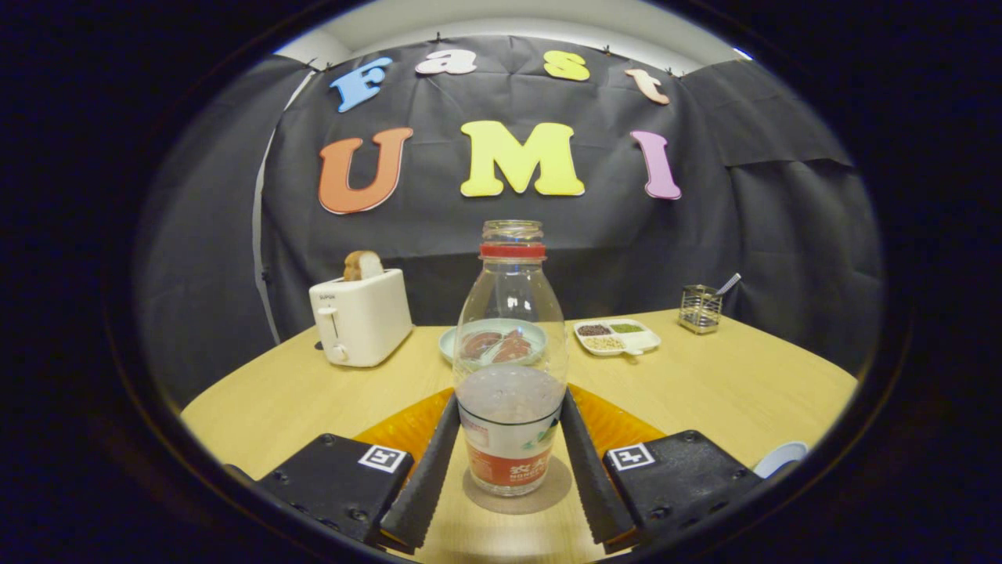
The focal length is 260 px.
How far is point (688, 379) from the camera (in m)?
0.291
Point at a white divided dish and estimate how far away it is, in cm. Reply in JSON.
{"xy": [638, 341], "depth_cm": 42.7}
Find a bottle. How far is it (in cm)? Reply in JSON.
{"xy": [510, 355], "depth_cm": 10.0}
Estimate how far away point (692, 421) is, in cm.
20.5
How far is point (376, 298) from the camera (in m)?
0.396
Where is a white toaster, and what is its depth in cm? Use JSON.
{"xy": [360, 306], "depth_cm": 35.2}
